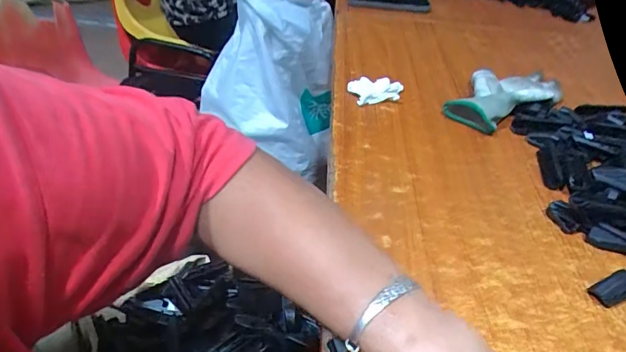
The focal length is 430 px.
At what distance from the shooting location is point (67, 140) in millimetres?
201

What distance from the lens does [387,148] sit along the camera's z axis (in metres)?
0.50

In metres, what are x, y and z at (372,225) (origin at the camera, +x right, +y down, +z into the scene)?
(0.057, 0.048, 0.407)

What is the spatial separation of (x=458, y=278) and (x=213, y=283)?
505mm

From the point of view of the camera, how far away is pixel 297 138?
832 mm

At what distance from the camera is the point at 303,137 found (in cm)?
84.4

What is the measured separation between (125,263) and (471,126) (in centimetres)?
44.8

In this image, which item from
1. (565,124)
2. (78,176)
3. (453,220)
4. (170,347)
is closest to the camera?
(78,176)

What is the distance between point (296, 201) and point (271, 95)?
0.59 m

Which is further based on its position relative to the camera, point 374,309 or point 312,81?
point 312,81

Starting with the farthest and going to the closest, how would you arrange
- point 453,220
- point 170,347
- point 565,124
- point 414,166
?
point 170,347
point 565,124
point 414,166
point 453,220

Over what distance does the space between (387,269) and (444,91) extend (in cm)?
45.6

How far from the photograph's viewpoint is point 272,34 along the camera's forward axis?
0.76 m

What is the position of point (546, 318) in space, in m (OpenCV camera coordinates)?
(0.189, 0.115, 0.344)

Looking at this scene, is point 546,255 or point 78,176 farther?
point 546,255

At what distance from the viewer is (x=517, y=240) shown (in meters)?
0.41

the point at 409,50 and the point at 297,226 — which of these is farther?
the point at 409,50

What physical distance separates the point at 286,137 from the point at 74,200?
0.63m

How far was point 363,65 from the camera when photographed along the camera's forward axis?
64.1 cm

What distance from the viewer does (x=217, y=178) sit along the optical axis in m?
0.27

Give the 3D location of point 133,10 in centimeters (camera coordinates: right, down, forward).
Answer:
(-52.5, -48.5, 124.8)

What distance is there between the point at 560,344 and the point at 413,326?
0.18 metres

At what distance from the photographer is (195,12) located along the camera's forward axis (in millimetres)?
1100
